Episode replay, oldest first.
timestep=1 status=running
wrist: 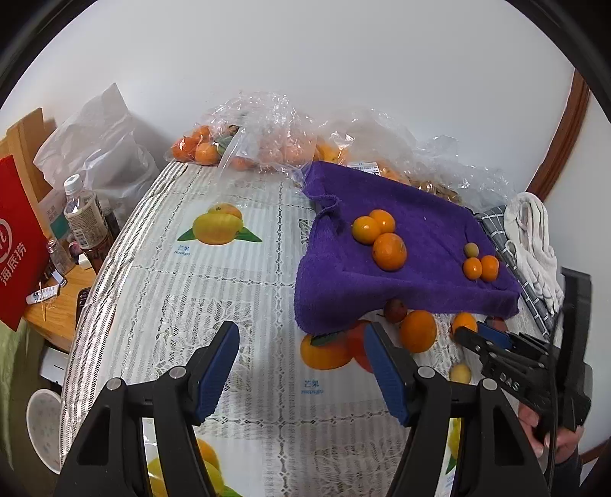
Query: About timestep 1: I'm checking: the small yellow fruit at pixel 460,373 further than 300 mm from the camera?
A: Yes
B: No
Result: B: No
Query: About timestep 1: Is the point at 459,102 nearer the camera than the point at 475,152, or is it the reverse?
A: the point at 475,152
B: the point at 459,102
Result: B: the point at 459,102
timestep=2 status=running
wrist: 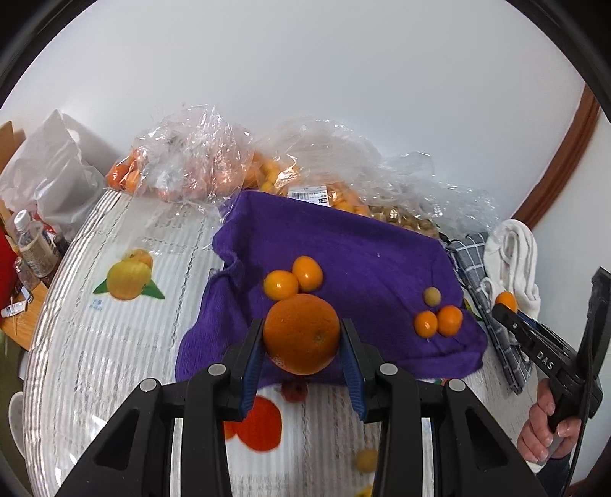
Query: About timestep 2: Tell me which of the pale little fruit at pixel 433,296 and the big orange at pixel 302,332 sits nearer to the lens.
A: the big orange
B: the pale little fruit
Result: A: the big orange
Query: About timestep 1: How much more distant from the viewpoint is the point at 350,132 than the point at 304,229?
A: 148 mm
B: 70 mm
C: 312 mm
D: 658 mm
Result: B: 70 mm
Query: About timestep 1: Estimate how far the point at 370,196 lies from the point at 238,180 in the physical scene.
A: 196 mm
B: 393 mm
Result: A: 196 mm
